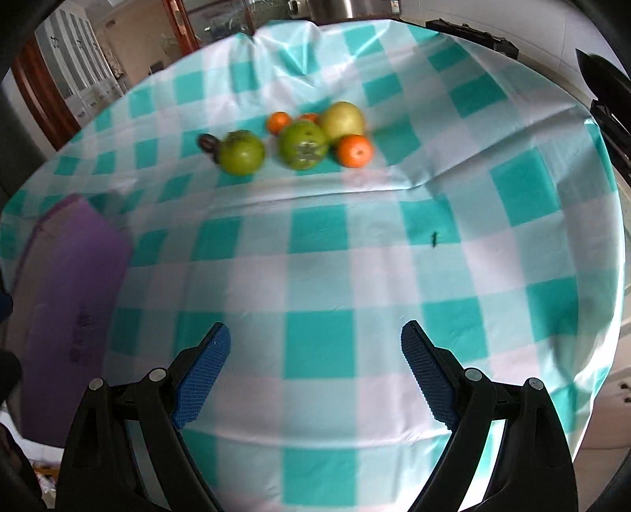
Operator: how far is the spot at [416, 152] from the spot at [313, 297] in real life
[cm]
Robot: 18.6 centimetres
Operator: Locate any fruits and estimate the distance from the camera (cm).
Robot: [304, 144], 24.2 centimetres
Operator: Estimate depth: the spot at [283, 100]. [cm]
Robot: 33.7 centimetres
